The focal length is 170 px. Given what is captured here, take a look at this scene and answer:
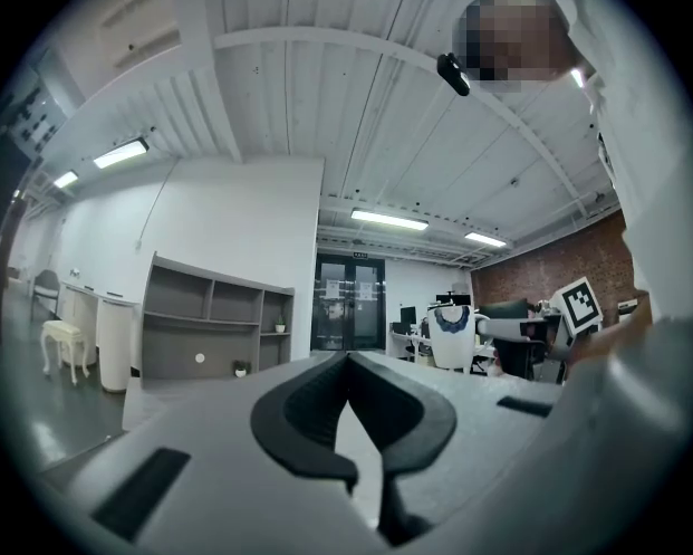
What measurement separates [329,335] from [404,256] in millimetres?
2813

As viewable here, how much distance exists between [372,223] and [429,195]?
48.57 inches

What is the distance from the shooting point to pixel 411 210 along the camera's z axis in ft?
9.016

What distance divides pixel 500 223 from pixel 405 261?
261.8cm

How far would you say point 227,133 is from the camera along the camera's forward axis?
1096 mm

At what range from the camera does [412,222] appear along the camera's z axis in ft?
7.639

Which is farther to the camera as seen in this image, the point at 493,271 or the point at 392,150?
the point at 493,271

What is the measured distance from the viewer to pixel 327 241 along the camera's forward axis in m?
4.077

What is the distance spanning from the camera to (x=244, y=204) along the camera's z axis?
4.656 ft

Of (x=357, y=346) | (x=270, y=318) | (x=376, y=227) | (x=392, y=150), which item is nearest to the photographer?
(x=270, y=318)

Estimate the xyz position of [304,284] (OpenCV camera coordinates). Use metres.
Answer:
(-0.355, 0.057, 1.382)

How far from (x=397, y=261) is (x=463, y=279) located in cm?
256.8

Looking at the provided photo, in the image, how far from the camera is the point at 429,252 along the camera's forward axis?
4.429 metres

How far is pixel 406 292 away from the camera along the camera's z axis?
177.71 inches

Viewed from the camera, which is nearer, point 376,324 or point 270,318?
point 270,318

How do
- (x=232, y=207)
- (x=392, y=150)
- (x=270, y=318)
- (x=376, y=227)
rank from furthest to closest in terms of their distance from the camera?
(x=376, y=227), (x=392, y=150), (x=232, y=207), (x=270, y=318)

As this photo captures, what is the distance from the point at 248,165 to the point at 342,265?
10.625 feet

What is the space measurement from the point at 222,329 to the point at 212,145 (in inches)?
83.11

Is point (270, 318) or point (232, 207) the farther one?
point (232, 207)

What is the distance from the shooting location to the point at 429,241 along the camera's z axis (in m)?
3.604

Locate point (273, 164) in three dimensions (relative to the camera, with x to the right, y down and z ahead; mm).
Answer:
(-821, -1269, 1589)

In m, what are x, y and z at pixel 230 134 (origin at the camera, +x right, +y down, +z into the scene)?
(-1.128, -1.376, 1.120)

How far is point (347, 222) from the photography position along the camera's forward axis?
3.263 metres
